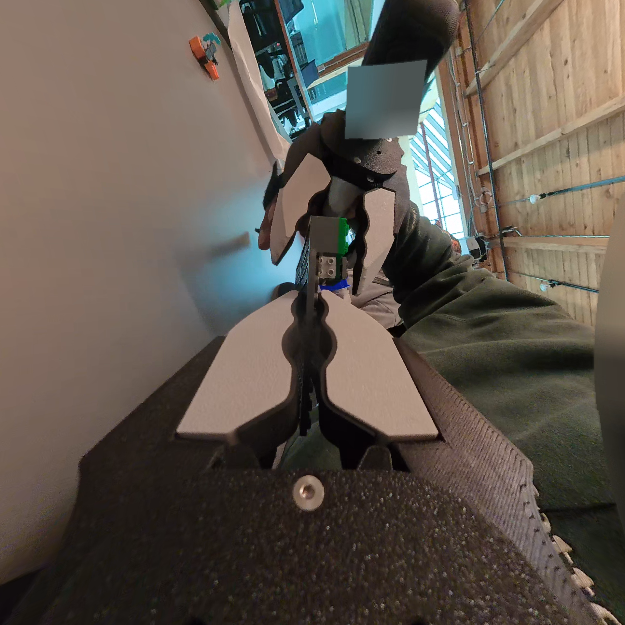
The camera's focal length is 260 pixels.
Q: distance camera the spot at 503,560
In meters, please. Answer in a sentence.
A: The spot at 503,560 sits 0.042 m from the camera.
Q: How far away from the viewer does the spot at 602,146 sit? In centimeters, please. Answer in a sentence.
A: From the lens, the spot at 602,146 is about 266.3 cm away.
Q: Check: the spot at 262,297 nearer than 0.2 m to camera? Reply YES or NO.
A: NO
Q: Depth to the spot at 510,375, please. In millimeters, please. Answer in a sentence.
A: The camera is separated from the spot at 510,375 by 246 mm.
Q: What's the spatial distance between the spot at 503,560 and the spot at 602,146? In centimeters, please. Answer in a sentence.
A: Measured in 3D, the distance from the spot at 503,560 to the spot at 602,146 is 428.2 cm.
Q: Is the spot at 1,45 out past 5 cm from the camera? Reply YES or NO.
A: YES
